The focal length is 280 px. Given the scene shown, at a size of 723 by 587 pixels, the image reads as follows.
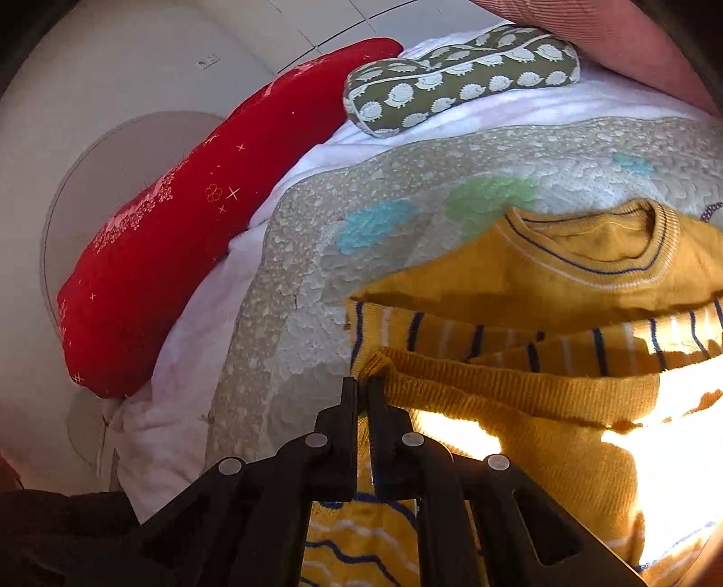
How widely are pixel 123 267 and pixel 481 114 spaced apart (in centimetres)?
63.4

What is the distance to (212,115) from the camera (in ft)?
3.849

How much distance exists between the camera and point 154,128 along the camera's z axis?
0.899 m

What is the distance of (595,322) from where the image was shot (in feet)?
0.401

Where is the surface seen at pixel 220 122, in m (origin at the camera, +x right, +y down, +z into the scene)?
(-0.812, -1.128, 1.225)

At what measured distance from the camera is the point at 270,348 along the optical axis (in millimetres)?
282

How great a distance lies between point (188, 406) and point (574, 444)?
42.0 cm

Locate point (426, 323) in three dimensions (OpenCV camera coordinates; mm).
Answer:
(45, 8, 174)

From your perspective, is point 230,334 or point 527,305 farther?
point 230,334

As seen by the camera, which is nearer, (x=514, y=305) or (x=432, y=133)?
(x=514, y=305)

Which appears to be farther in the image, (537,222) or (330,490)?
(537,222)

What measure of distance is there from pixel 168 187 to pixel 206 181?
77mm

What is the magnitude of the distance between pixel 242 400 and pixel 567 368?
289 mm

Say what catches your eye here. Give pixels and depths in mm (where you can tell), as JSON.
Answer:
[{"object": "green patterned cushion", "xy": [461, 77]}, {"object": "sweater", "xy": [520, 393], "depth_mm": 112}]

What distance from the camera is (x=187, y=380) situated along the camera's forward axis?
0.357 metres

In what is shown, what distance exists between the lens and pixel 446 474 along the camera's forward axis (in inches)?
2.40

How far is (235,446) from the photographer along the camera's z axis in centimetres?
24.7

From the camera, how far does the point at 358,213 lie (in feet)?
0.997
